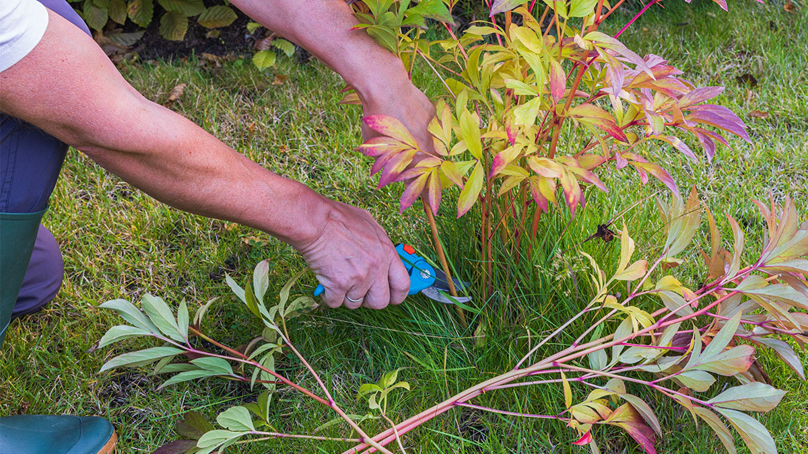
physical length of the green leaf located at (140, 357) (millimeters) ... 102
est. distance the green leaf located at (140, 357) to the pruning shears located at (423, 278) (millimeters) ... 382
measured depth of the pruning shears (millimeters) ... 1205
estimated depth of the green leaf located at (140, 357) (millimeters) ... 1102
